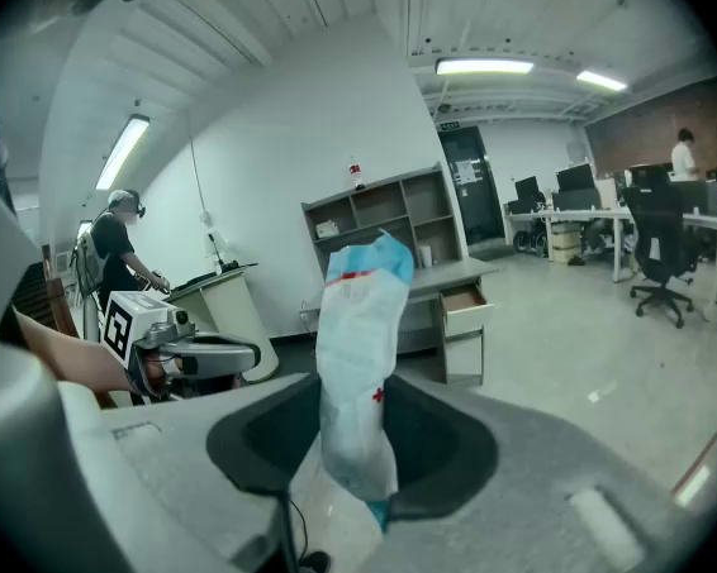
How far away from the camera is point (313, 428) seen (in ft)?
0.283

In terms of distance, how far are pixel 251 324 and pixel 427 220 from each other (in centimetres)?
127.3

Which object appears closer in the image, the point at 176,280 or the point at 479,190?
the point at 176,280

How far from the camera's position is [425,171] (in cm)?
96.5

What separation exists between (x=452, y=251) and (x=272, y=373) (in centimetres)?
148.5

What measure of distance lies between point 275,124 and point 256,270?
1.154 meters

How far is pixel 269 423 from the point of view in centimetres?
6.1

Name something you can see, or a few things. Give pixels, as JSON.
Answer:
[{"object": "small packet", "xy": [356, 359]}]

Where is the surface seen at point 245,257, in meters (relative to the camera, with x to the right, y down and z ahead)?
(-0.935, -0.236, 1.417)

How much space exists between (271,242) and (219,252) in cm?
49.9

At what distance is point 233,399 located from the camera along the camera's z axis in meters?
0.063

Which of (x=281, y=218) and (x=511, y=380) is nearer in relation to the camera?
(x=511, y=380)

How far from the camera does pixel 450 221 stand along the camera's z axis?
1.080m

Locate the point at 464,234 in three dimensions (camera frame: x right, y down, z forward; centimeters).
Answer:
(70.4, -34.0, 114.8)

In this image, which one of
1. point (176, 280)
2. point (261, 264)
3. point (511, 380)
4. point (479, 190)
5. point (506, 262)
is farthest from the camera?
point (479, 190)

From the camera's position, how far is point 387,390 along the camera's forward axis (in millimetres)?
94

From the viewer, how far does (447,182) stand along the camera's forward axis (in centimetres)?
106.4

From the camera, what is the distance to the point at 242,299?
109.5 cm
